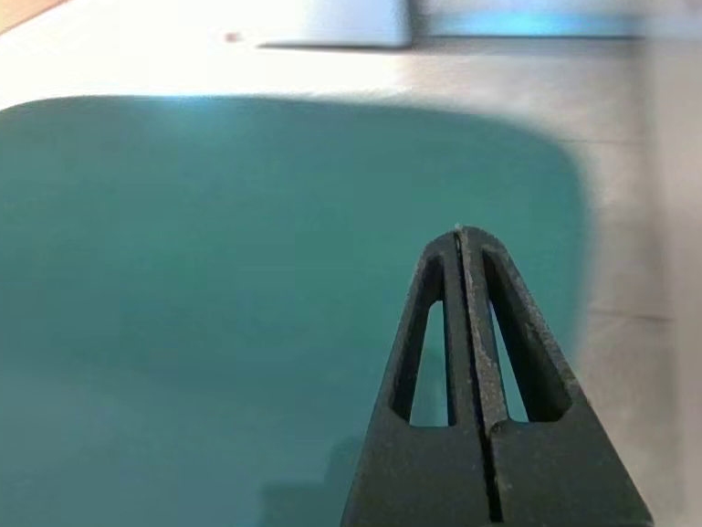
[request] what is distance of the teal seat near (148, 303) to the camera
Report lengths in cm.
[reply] 26.4 centimeters.
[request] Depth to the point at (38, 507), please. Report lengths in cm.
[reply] 20.6 centimeters.
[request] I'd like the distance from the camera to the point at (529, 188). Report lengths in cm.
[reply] 28.3 centimeters.
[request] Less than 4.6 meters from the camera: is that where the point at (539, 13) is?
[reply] Yes.
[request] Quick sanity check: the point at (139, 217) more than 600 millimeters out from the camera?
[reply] No.
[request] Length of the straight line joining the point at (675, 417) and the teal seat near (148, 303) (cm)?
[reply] 84.2 centimeters.
